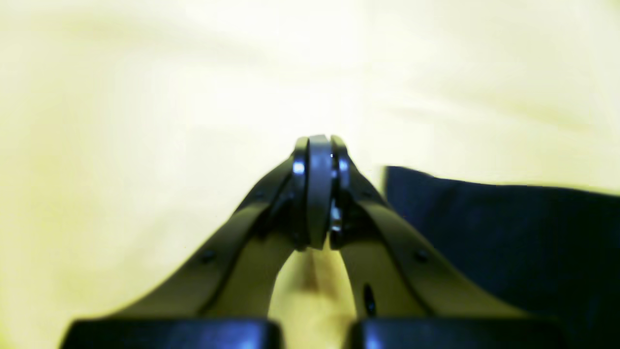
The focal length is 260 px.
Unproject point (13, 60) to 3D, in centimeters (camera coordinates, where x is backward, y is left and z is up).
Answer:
(-16.2, 19.2, 7.4)

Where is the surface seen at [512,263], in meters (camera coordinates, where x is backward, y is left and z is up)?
(-0.169, -0.128, -0.056)

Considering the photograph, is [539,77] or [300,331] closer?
[300,331]

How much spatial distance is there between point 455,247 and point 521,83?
0.15 m

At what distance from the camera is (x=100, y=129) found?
15.8 cm

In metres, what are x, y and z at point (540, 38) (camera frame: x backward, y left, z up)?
(-0.234, -0.203, 0.125)

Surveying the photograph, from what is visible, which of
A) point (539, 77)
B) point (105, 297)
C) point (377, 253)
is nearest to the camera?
point (377, 253)

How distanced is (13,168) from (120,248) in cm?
7.8

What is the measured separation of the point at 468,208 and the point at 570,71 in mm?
175

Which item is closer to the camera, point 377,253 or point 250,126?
point 377,253

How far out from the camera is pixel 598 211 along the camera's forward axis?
7.50 inches

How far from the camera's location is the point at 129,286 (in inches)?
5.30

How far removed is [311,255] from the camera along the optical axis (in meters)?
0.15

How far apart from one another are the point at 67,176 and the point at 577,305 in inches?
12.76

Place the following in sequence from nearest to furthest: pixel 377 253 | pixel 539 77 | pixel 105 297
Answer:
1. pixel 377 253
2. pixel 105 297
3. pixel 539 77

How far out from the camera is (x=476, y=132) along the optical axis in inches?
7.64

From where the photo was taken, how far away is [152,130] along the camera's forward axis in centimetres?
16.2

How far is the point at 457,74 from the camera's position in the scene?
208mm

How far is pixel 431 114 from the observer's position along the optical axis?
19.3 centimetres

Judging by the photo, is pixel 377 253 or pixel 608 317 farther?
pixel 608 317

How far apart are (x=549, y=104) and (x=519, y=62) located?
0.04 metres

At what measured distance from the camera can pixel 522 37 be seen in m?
0.23

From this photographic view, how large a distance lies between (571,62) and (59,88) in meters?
0.40
